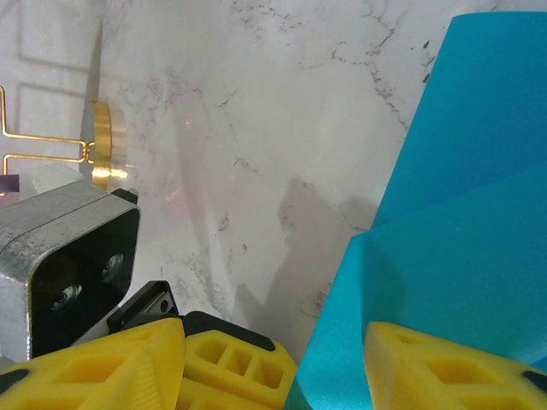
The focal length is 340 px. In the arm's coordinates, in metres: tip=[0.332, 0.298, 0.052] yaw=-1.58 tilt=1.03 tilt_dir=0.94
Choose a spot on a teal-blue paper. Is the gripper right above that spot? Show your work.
Teal-blue paper: at (449, 265)
Where the gripper would land: (316, 328)
Gap right in the image ≈ 0.038 m
Gap up in the image ≈ 0.020 m
Image right, in the arm's axes = (cos(yaw), sin(yaw)) = (cos(-1.58), sin(-1.58)) = (-0.009, -1.000)
Image up, in the arm's axes = (-sin(yaw), cos(yaw)) = (1.000, -0.009)
Move = gap right × image right + gap up × image up = 0.038 × (-0.009, -1.000) + 0.020 × (1.000, -0.009) = (0.020, -0.038) m
New position = tip + move = (0.332, 0.298) + (0.020, -0.038) = (0.352, 0.260) m
Length of the move = √(0.020² + (-0.038)²) = 0.043 m
Lined up (within 0.02 m)? 0.043 ≥ 0.02, so no
